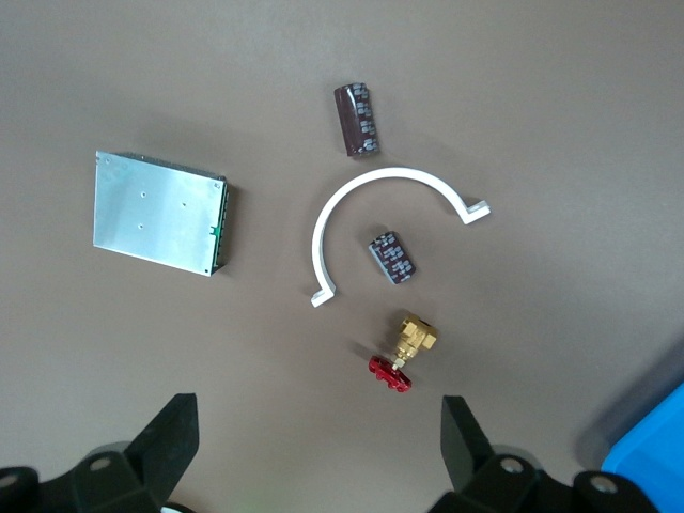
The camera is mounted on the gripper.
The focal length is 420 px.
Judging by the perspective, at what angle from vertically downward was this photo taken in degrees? 17 degrees
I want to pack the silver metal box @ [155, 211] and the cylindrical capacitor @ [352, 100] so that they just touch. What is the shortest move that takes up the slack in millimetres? 118 mm
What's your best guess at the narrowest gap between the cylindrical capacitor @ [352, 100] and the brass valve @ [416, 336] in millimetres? 171 mm
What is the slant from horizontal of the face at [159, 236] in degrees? 1 degree
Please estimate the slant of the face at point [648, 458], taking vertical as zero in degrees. 89 degrees
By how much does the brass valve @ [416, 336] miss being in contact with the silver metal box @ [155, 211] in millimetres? 197 mm
